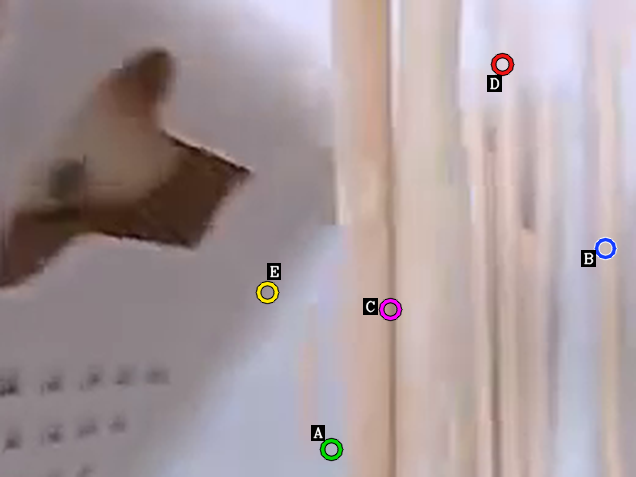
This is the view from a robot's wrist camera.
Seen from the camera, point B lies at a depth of 26.0 centimeters.
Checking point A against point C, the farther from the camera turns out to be point A.
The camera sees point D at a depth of 26.4 centimeters.
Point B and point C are 15.1 centimeters apart.
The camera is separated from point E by 28.7 centimeters.
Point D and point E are 8.2 centimeters apart.
